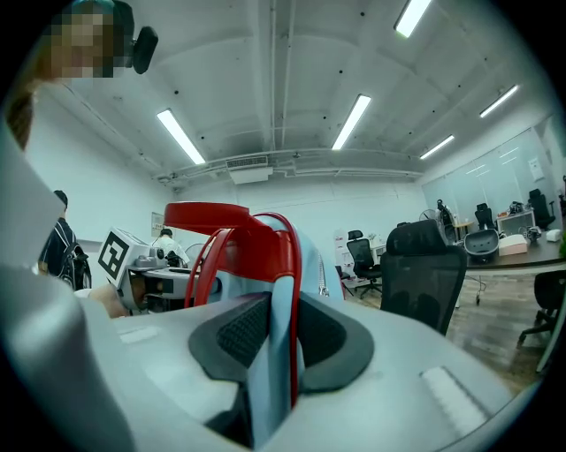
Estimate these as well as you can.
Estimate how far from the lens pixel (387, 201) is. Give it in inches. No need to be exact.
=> 138 in, roughly.
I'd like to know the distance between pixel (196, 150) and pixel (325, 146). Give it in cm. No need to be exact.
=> Estimated: 307 cm.
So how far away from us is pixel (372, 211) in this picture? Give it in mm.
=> Somewhere near 3419 mm.
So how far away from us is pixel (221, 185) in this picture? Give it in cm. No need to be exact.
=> 322 cm from the camera.
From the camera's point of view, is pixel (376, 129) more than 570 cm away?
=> no
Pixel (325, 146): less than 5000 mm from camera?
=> yes
